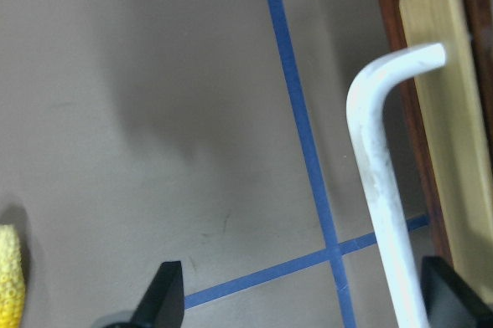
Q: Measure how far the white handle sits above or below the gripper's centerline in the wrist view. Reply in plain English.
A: A correction of 0.082 m up.
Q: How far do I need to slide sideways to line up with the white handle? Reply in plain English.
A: Estimate: 0.036 m right.
